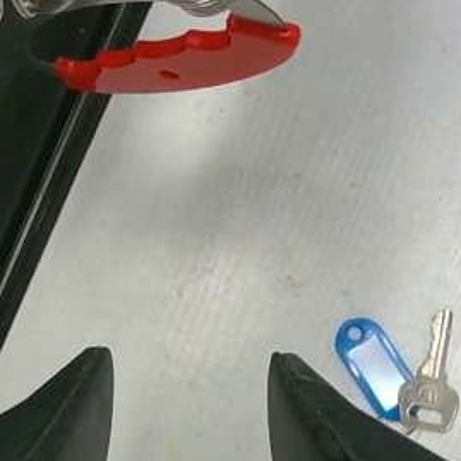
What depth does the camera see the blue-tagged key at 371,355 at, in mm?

The blue-tagged key at 371,355 is at a depth of 297 millimeters.

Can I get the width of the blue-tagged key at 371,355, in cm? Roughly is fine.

The real-world width of the blue-tagged key at 371,355 is close to 2 centimeters.

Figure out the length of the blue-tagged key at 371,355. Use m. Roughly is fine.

The length of the blue-tagged key at 371,355 is about 0.04 meters.

